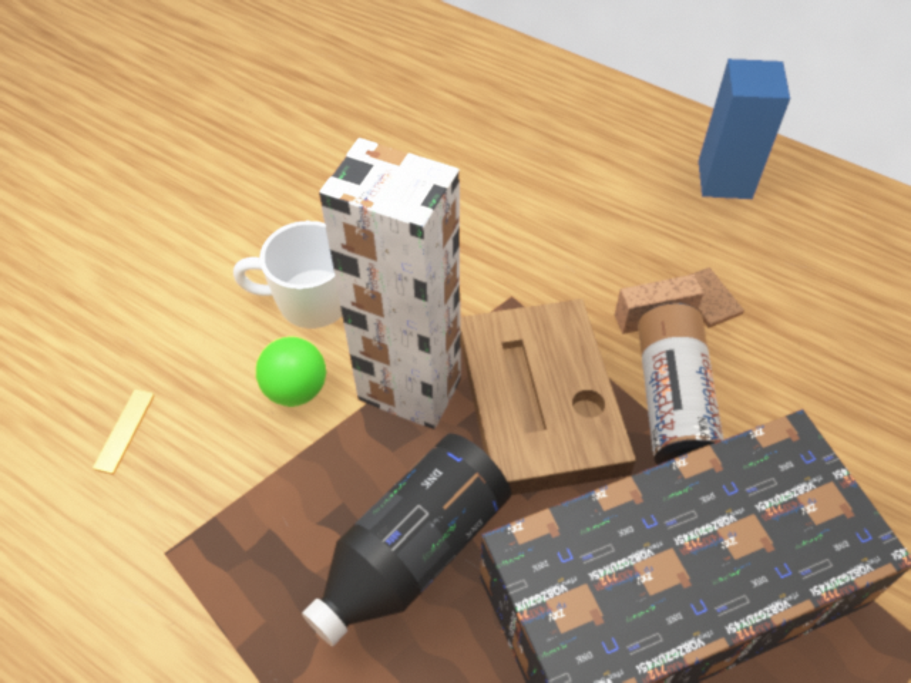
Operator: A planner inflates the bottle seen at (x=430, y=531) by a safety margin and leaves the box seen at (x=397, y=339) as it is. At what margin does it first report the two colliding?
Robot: 0.029 metres.
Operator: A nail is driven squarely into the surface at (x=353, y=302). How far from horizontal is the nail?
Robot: 0°.
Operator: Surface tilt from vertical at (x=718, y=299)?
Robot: 90°.
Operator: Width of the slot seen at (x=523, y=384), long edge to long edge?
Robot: 0.018 metres.
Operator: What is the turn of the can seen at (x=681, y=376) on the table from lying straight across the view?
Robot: 89°.
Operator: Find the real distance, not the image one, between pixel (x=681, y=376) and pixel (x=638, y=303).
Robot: 0.087 metres.
